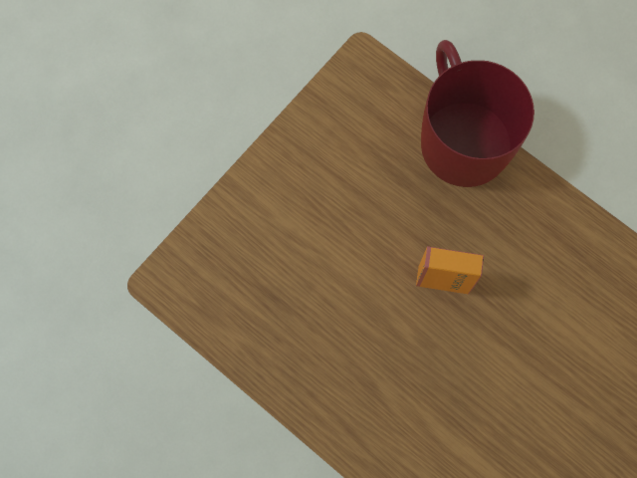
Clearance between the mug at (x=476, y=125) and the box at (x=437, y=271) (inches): 2.9
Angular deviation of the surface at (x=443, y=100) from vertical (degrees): 5
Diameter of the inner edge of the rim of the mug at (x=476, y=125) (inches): 3.4
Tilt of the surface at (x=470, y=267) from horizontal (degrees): 1
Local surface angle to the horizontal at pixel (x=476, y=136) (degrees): 0
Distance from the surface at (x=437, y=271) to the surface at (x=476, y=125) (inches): 6.5
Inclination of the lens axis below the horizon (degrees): 74
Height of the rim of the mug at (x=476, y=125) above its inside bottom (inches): 3.0
